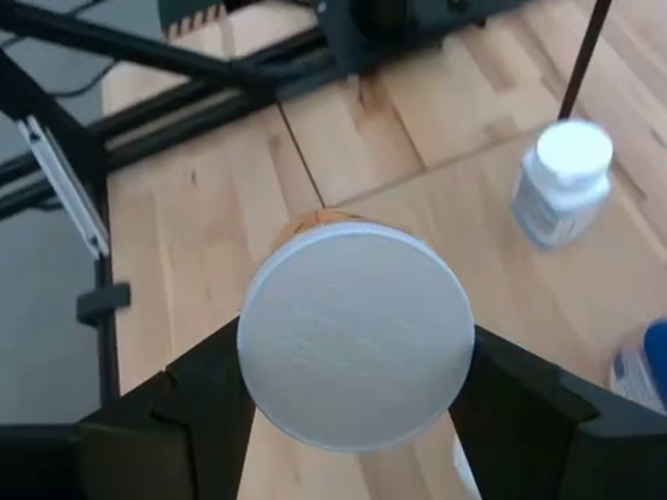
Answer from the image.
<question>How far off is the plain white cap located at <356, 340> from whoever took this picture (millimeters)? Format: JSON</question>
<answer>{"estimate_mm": 82}</answer>
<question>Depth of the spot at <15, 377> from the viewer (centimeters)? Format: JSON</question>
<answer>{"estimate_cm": 143.8}</answer>
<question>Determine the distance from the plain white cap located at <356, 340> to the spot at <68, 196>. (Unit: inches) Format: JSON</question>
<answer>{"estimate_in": 18.5}</answer>
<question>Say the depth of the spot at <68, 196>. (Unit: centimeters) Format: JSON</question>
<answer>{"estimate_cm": 45.3}</answer>
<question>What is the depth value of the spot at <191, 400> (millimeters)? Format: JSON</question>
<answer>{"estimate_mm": 63}</answer>
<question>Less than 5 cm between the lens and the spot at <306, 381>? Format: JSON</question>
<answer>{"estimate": false}</answer>
